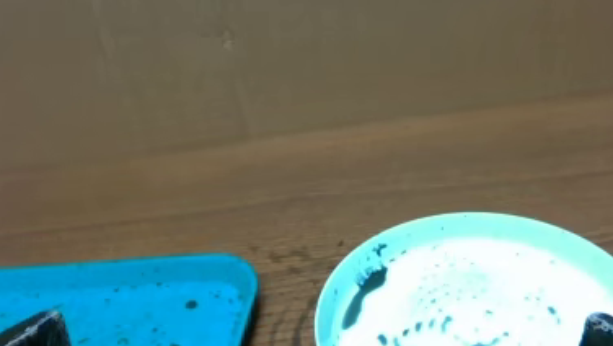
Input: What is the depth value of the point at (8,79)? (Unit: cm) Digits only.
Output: 65.5
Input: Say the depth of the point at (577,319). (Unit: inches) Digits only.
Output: 11.8
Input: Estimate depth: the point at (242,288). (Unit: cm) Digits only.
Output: 39.1
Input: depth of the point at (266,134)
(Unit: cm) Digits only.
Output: 65.0
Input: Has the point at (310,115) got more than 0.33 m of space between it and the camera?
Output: Yes
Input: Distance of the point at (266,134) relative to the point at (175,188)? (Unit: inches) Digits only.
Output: 5.4
